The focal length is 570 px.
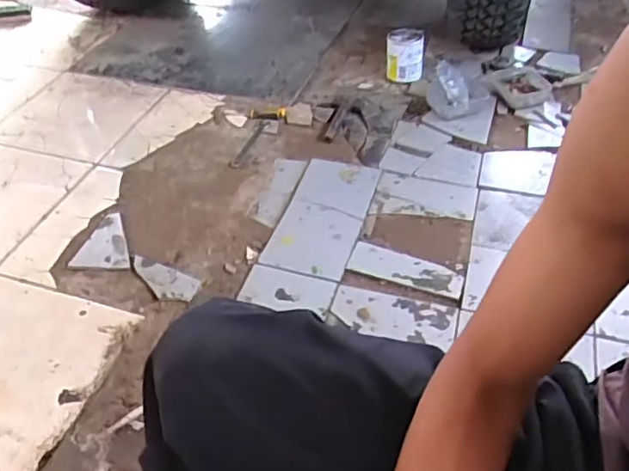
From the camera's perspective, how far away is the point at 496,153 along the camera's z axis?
1512 millimetres

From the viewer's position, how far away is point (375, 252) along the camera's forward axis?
4.146 ft

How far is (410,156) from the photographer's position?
1.514 metres

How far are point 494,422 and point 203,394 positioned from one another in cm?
22.2

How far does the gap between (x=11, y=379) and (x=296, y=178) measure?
775 millimetres

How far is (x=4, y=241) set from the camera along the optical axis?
4.347 ft

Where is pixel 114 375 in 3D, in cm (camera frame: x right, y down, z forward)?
(-37.4, 26.0, 107.0)

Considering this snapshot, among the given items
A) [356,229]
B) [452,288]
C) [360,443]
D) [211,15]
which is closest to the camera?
[360,443]

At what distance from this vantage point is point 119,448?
0.959m

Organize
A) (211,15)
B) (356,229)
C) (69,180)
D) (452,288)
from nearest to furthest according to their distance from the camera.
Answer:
(452,288) < (356,229) < (69,180) < (211,15)

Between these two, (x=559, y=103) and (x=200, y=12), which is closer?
(x=559, y=103)

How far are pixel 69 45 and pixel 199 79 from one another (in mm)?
570

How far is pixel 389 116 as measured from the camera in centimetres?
166.6

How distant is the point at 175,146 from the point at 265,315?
3.977 ft

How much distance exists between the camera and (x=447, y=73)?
63.62 inches

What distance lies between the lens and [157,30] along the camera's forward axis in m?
2.106

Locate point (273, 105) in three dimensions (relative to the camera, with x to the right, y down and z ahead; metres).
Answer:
(-0.125, -0.395, 1.741)

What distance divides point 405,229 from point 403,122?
1.424 ft

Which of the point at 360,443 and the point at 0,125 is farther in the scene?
the point at 0,125

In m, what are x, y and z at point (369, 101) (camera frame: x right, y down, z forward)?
(0.165, -0.400, 1.718)

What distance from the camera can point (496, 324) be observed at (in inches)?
15.15

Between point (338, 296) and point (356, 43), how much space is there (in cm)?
109.1

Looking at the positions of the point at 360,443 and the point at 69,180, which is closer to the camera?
the point at 360,443
